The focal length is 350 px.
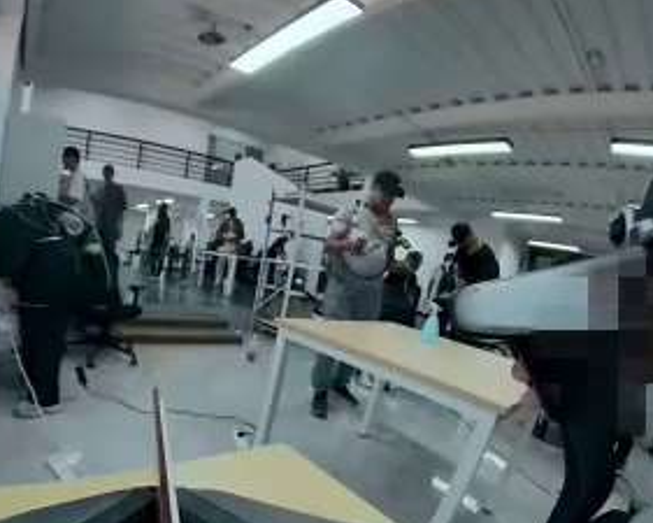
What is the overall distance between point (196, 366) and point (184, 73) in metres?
2.946

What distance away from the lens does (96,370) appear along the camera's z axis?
6.582 feet

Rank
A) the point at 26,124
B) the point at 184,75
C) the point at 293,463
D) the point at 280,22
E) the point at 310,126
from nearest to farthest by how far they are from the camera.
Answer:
the point at 293,463
the point at 26,124
the point at 280,22
the point at 184,75
the point at 310,126

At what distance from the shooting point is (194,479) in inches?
14.57

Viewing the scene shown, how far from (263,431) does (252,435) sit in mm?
323

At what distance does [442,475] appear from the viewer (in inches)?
78.75

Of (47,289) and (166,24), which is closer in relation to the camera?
(47,289)

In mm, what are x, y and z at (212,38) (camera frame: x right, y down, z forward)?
(-623, -1534, 2181)

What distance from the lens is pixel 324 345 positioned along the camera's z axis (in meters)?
1.414

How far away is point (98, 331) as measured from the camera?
2.474m

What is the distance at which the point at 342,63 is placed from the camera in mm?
3222

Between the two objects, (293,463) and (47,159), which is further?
(47,159)

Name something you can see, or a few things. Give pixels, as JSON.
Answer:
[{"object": "card stand", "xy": [163, 442]}]

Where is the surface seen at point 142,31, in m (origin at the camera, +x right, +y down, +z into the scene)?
(-1.314, -2.031, 2.509)

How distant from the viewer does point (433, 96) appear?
3684 mm

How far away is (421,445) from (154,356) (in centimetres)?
216.3

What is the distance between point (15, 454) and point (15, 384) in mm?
747

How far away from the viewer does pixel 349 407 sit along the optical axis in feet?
8.777
